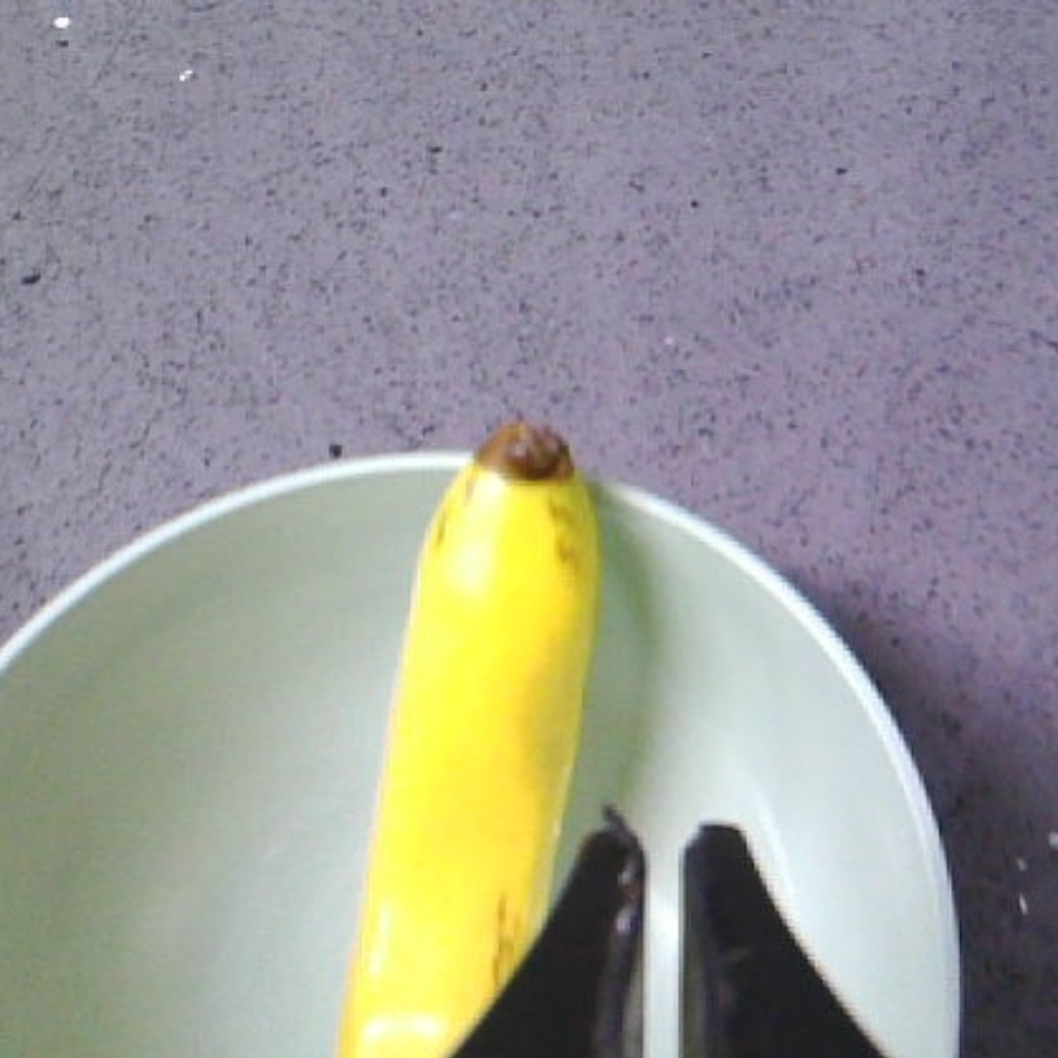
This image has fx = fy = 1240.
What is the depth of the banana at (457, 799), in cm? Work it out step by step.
True size: about 3.8 cm
Opposite edges: (381, 787), (564, 817)
Apparent size = sqrt((564 - 381)^2 + (817 - 787)^2) = 185 px
Distance from the camera = focal length * true size / apparent size = 1240 * 3.8 / 185 = 25.5 cm
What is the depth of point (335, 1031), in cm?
28.2
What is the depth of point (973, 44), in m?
0.423
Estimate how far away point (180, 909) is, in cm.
27.8
